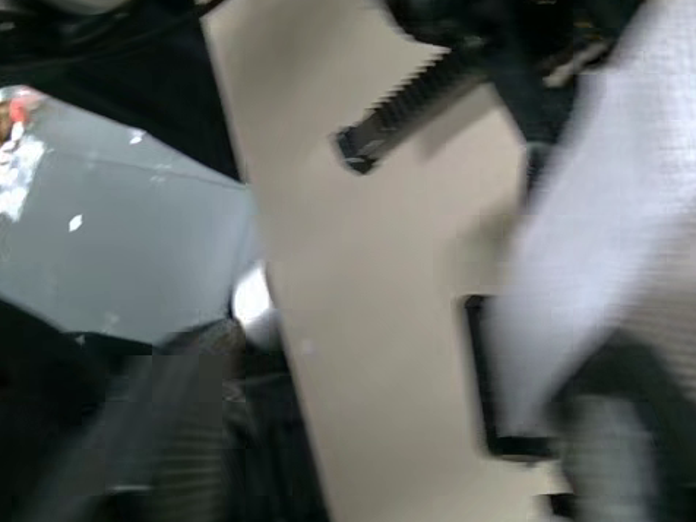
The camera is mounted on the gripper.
The camera is separated from the spot at pixel x=626, y=382 by 76 mm.
The camera is separated from the spot at pixel x=350, y=256 by 213 mm.
The camera is separated from the spot at pixel x=383, y=437 by 186 mm.
The camera is separated from the spot at pixel x=506, y=25 by 119 mm.
The camera is separated from the spot at pixel x=532, y=94 by 119 mm.
The camera is separated from the spot at pixel x=370, y=503 by 184 mm.
Measured from the camera, the spot at pixel x=421, y=300 is 189 mm away.
